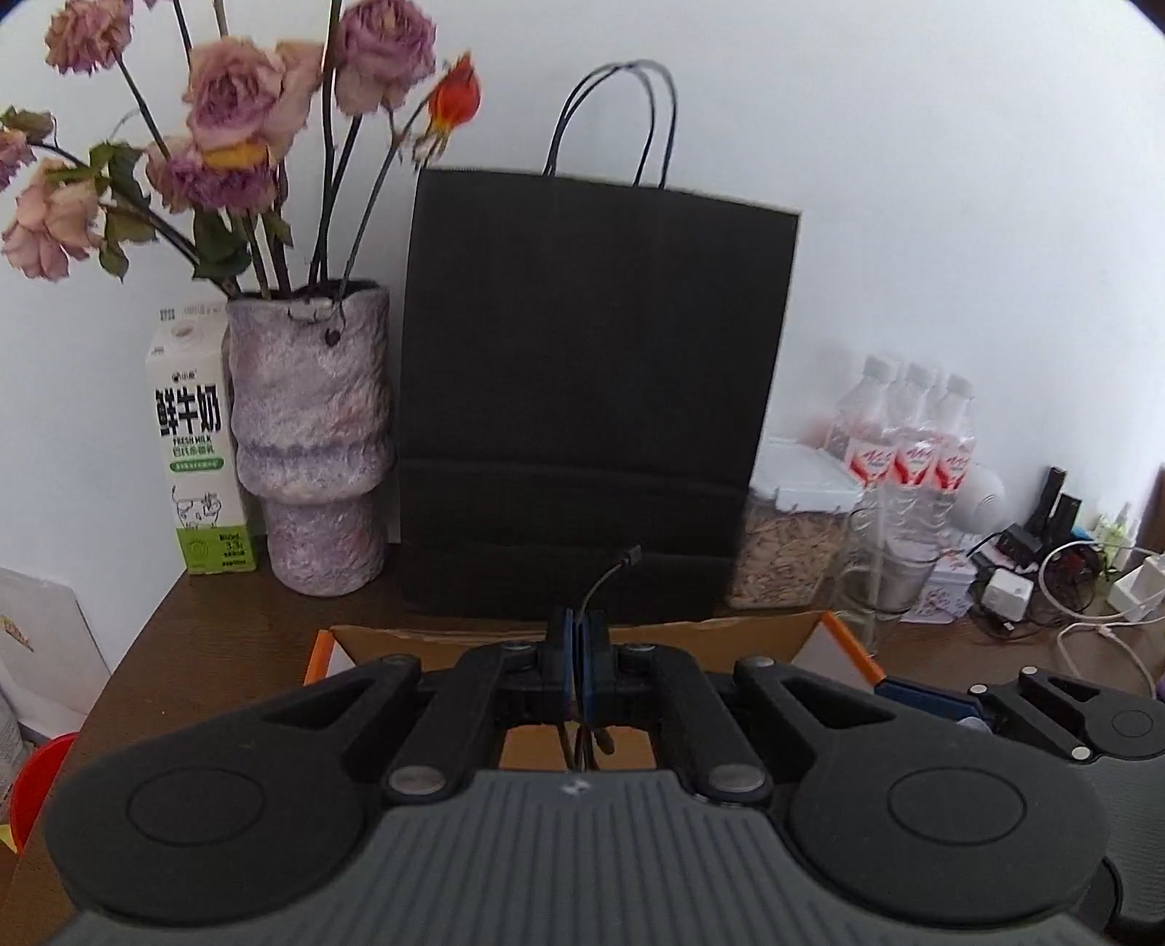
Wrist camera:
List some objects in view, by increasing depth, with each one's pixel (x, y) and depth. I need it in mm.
dried rose flower: [239, 92], 166 mm
dried rose flower: [187, 180], 189 mm
dried rose flower: [384, 48], 192 mm
purple stone vase: [312, 397], 331 mm
milk carton: [188, 378], 337 mm
orange cardboard box: [814, 641], 350 mm
black paper bag: [588, 366], 355 mm
clear plastic food container: [799, 503], 401 mm
white power adapter: [1007, 594], 455 mm
clear plastic water bottle: [860, 436], 456 mm
clear plastic water bottle: [909, 411], 466 mm
clear plastic water bottle: [955, 444], 475 mm
white round device: [978, 508], 491 mm

